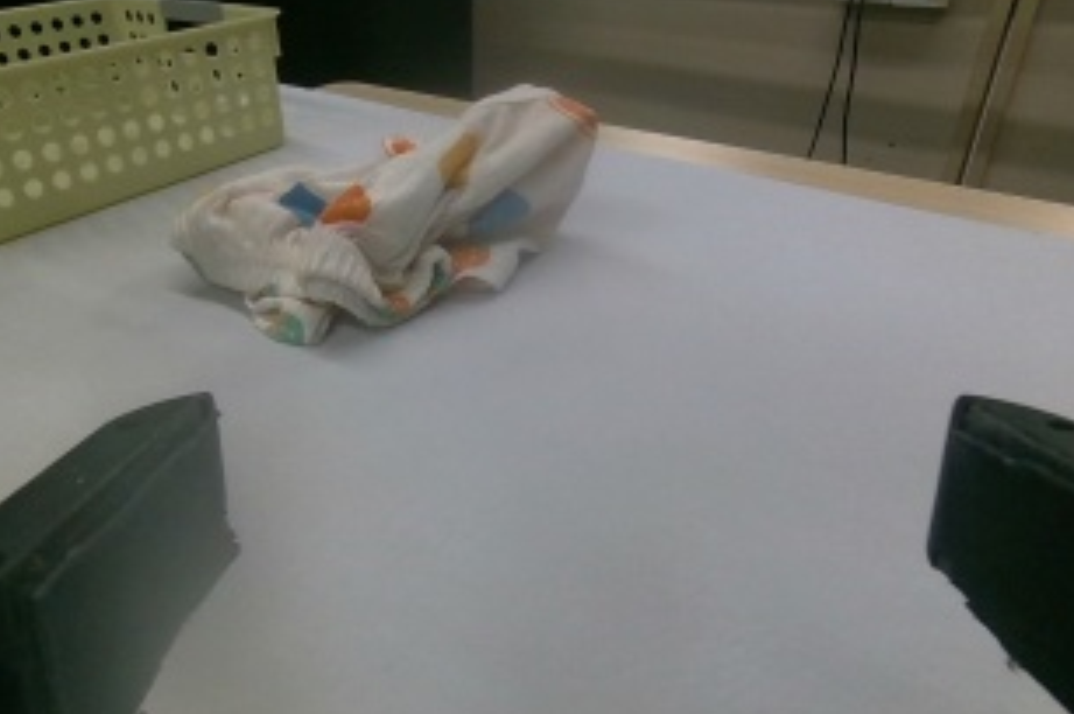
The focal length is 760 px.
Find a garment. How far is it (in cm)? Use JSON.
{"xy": [362, 239], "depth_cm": 29.4}
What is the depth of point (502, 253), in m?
0.337
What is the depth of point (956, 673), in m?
0.174
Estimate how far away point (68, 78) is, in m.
0.387
